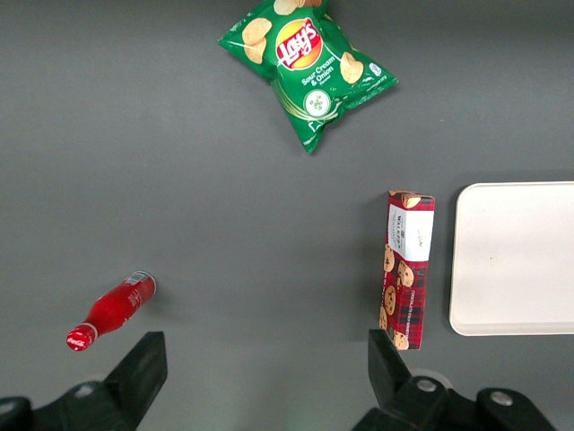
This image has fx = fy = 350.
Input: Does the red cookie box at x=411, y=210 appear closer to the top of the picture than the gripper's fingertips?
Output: Yes.
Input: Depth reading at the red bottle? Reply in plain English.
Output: Roughly 47.2 centimeters from the viewpoint.
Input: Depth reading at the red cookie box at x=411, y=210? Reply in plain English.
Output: Roughly 48.6 centimeters from the viewpoint.
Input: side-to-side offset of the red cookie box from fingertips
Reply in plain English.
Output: 18.4 centimeters to the right, roughly.
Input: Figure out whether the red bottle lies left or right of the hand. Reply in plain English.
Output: It's left for the red bottle.
